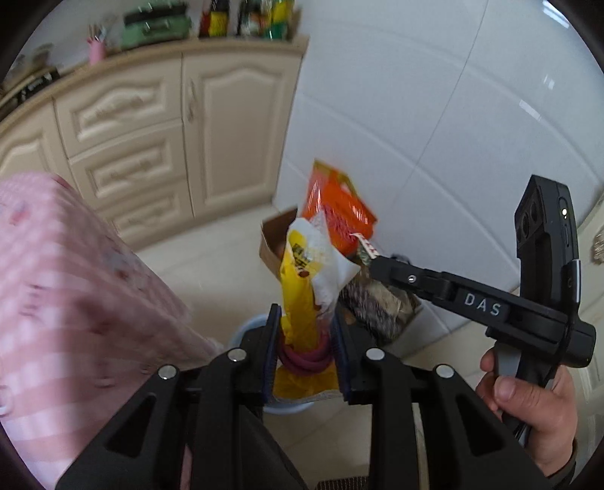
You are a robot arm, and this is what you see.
Guess how far point <481, 346> is from the lens. (in centimeters) Digits only. 49.2
In this picture, how far from the camera is point <262, 188> (centimeters)? Digits only. 103.5
Camera-to-point <402, 304> range (centimeters)? Digits only. 63.4
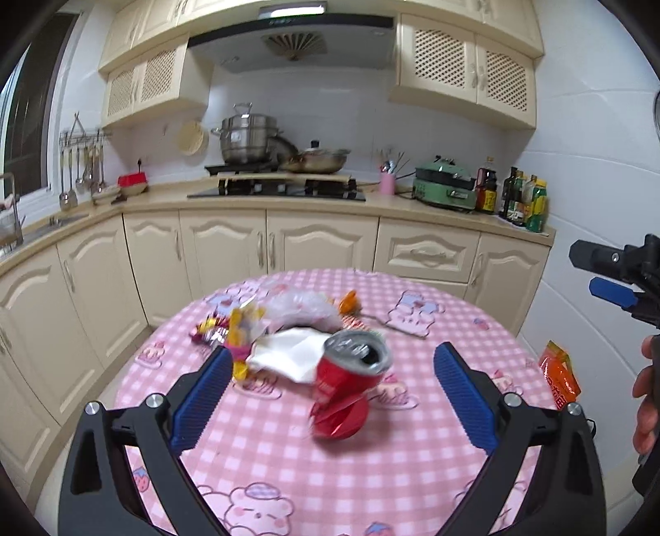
Guess how far the crumpled white paper at pixel <289, 351> is from the lens. (in centimeters) Digits only. 24.8
In this picture, how far from the camera is point <427, 299> (centimeters)? Digits only. 44.6
Camera-to-orange scrap at pixel <350, 301> range (centimeters)? Digits only. 36.4
